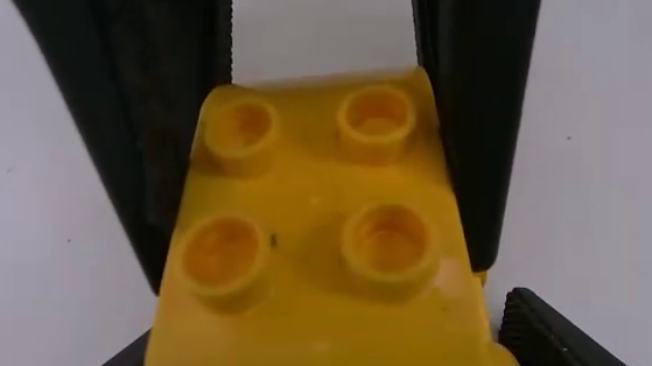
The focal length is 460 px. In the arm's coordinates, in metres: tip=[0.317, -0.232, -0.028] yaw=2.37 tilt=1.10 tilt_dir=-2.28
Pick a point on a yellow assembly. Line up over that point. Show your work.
Yellow assembly: pixel (315, 336)
Going straight down, the gripper lands at: (361, 317)
Error right in the image: about 0.000 m
Error up in the image: about -0.016 m
Image right, in the arm's axes = (cos(yaw), sin(yaw)) = (cos(2.37), sin(2.37)) = (-0.717, 0.697)
Image up, in the arm's axes = (-sin(yaw), cos(yaw)) = (-0.697, -0.717)
Move = error right * image right + error up * image up = 0.000 * (-0.717, 0.697) + (-0.016) * (-0.697, -0.717) = (0.011, 0.011) m
New position = tip + move = (0.317, -0.232) + (0.011, 0.011) = (0.328, -0.221) m
Length of the move = sqrt(0.011^2 + 0.011^2) = 0.016 m
Lined up already (within 0.02 m)? 0.016 < 0.02, so yes
